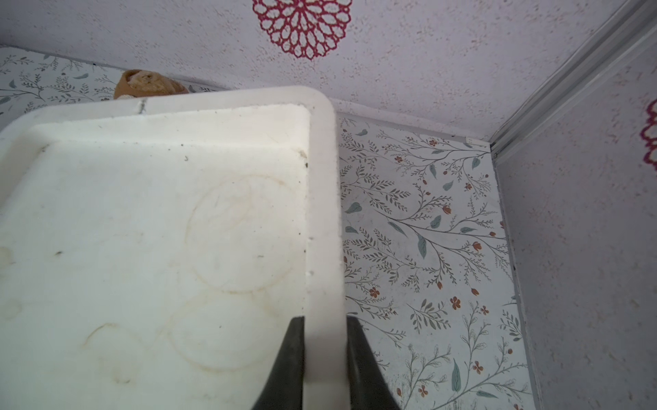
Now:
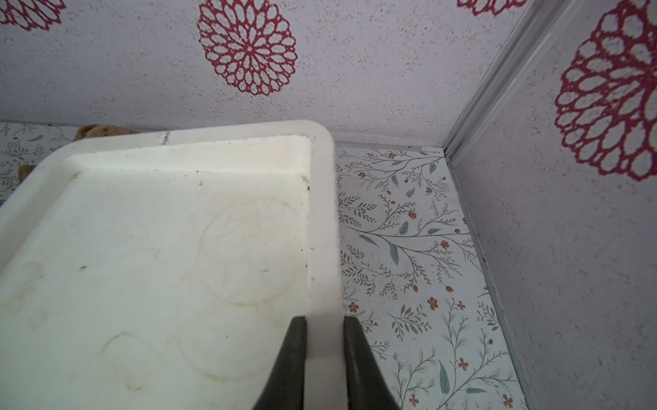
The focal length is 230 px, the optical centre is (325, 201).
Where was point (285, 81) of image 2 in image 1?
[333, 46]
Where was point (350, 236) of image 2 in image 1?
[379, 222]
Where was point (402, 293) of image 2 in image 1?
[425, 287]
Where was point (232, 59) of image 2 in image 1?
[280, 15]
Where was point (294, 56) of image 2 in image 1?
[347, 19]
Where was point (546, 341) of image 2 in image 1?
[571, 362]
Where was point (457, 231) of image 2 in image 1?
[492, 234]
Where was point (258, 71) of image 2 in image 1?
[305, 31]
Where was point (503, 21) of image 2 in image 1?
[603, 1]
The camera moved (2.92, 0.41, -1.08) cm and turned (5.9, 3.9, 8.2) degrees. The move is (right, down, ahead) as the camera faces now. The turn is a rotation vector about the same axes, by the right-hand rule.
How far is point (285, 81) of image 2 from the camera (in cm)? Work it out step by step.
In image 1: (333, 46)
Lens distortion: small, but non-square pixels can throw off triangulation
Depth by eye: about 46.1 cm
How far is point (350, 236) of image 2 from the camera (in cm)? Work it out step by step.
In image 1: (379, 222)
Lens distortion: small
Corrected for the turn = (379, 222) rotated by (-5.9, -3.9, -8.2) degrees = (367, 239)
Shift in x = 367 - 350 = 17 px
Pixels from centre = 367 - 325 = 42 px
Depth = (focal length * move right - pixels from centre * move ahead) / shift = (230 * 2.92 - 42 * (-1.08)) / 17 = (671.6 - (-45.36)) / 17 = 716.96 / 17 = 42.2 cm
